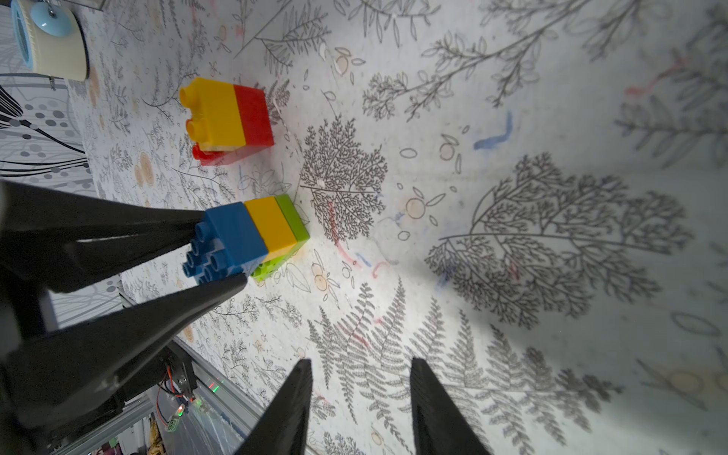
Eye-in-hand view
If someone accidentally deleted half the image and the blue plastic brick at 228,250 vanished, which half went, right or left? Left
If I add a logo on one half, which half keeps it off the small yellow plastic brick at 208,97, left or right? Right
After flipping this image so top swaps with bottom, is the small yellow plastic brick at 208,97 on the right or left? Left
